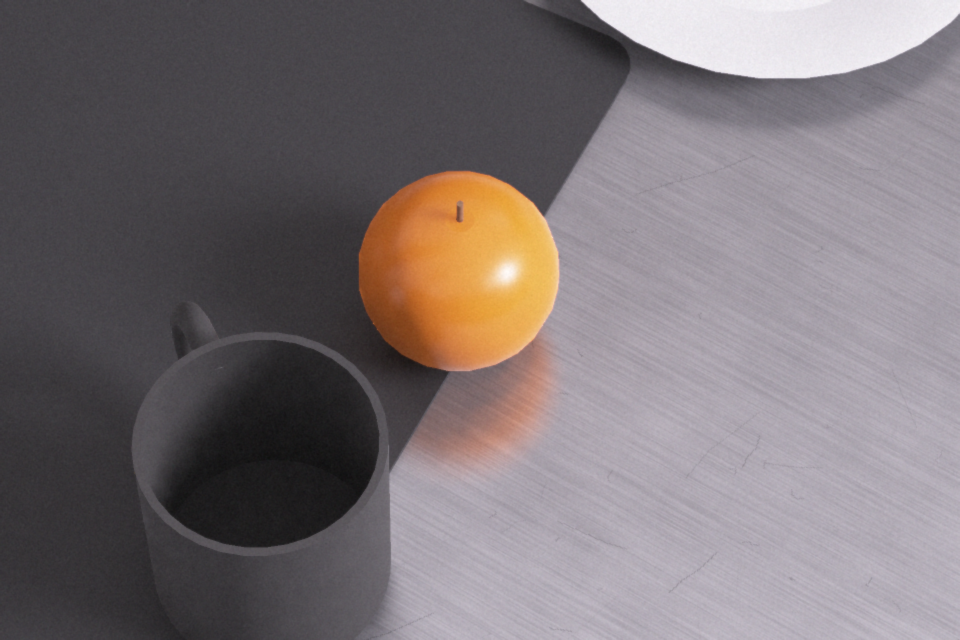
Prompt: Estimate the camera's range to the mug at pixel [263, 482].
(1) 38 inches (2) 63 inches
Response: 1

Prompt: Camera distance of pixel [695, 61]?
(1) 24 inches (2) 14 inches (3) 42 inches
Response: 3

Prompt: How far away does pixel [175, 551] sit from the point where this was shot?
(1) 54 inches (2) 22 inches (3) 84 inches (4) 35 inches
Response: 4

Prompt: So how far away from us is pixel [644, 221] in this picture?
(1) 41 inches (2) 60 inches
Response: 1

